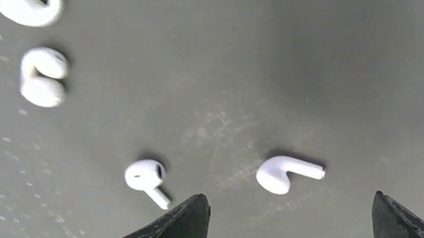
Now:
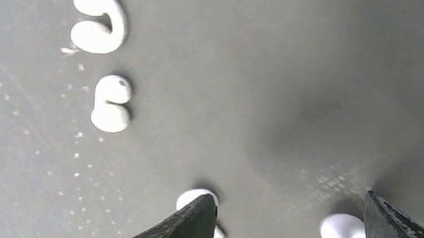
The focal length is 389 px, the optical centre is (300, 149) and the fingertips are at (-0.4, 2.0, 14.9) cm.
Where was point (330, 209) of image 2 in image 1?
[265, 157]
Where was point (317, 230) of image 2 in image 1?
[255, 179]
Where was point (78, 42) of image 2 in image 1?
[5, 12]
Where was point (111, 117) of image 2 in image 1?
[45, 91]
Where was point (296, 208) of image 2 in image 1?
[235, 165]
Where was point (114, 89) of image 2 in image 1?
[48, 63]
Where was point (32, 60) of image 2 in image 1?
out of view
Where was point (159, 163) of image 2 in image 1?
[98, 136]
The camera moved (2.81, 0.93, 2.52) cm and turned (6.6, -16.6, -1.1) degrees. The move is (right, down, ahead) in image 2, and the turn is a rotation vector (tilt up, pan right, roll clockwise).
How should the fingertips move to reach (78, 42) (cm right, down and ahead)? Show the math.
Same point in image 1: (5, 12)
Lens distortion: small
Corrected for the turn = (5, 12) rotated by (-6.6, 16.6, 1.1) degrees = (161, 73)
Disparity in x = 161 - 78 = 83 px
Pixels from centre = 161 - 300 = -139 px
Depth = (focal length * move right - pixels from centre * move ahead) / disparity = (389 * 2.81 - (-139) * 2.52) / 83 = (1093.09 - (-350.28)) / 83 = 1443.37 / 83 = 17.4 cm
Right of the camera = (x - centre x) * depth / focal length = (78 - 300) * 17.4 / 389 = -9.9 cm
Down from the camera = (y - centre y) * depth / focal length = (42 - 149) * 17.4 / 389 = -4.8 cm
From the fingertips = (right, down, depth) - fingertips = (-9.9, -4.8, 17.4) - (-0.4, 2.0, 14.9) = (-9.5, -6.8, 2.5) cm
Between the fingers? no
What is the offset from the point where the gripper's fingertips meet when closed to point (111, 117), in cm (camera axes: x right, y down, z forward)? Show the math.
Same point in image 1: (45, 91)
Lens distortion: small
Corrected for the turn = (45, 91) rotated by (-6.6, 16.6, 1.1) degrees = (186, 138)
Disparity in x = 186 - 111 = 75 px
Pixels from centre = 186 - 300 = -114 px
Depth = (focal length * move right - pixels from centre * move ahead) / disparity = (389 * 2.81 - (-114) * 2.52) / 75 = (1093.09 - (-287.28)) / 75 = 1380.37 / 75 = 18.4 cm
Right of the camera = (x - centre x) * depth / focal length = (111 - 300) * 18.4 / 389 = -8.9 cm
Down from the camera = (y - centre y) * depth / focal length = (117 - 149) * 18.4 / 389 = -1.5 cm
From the fingertips = (right, down, depth) - fingertips = (-8.9, -1.5, 18.4) - (-0.4, 2.0, 14.9) = (-8.5, -3.5, 3.5) cm
Between the fingers? no
